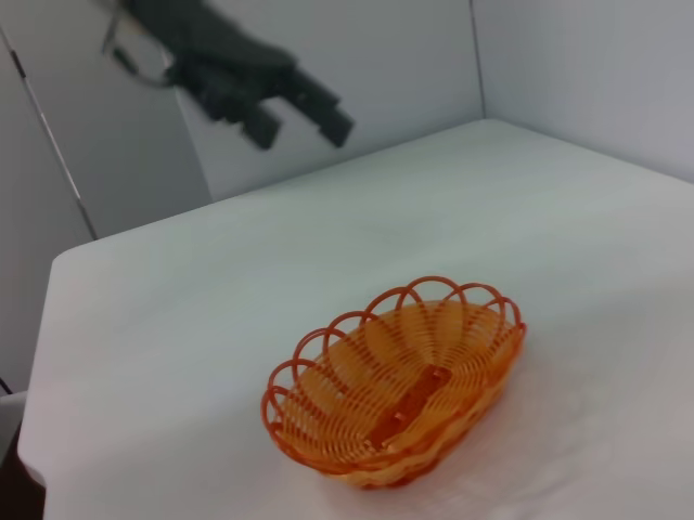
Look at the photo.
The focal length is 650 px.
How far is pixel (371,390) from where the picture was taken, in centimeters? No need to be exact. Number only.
40

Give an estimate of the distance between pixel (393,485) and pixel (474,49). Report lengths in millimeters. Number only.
701

